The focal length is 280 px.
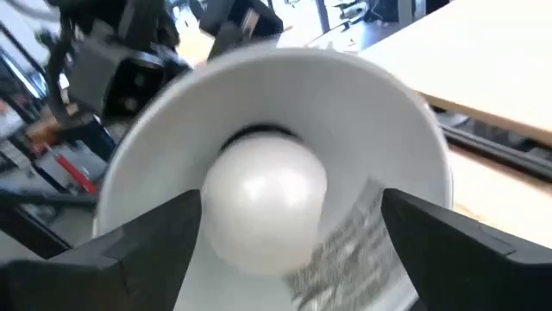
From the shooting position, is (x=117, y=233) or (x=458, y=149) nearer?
(x=117, y=233)

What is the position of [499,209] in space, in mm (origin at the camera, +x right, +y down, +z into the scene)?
(329, 78, 404)

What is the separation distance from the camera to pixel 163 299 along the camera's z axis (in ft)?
0.252

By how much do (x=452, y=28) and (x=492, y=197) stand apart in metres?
0.711

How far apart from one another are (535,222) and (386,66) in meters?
0.609

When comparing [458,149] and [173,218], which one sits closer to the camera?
[173,218]

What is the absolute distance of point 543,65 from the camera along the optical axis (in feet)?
1.982

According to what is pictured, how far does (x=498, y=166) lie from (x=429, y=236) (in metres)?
0.504

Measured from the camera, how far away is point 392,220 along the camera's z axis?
0.100 m

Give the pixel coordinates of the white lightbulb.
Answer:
(263,194)

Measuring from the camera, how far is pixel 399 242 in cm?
9.5

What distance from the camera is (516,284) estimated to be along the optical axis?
0.055 m

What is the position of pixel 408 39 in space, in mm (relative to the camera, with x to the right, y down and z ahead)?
(457, -398, 949)

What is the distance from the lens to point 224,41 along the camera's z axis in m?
0.202

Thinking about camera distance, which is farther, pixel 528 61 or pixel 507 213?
pixel 528 61

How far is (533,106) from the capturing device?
0.526m

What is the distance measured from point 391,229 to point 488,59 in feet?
2.692

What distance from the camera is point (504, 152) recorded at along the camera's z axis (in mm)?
469
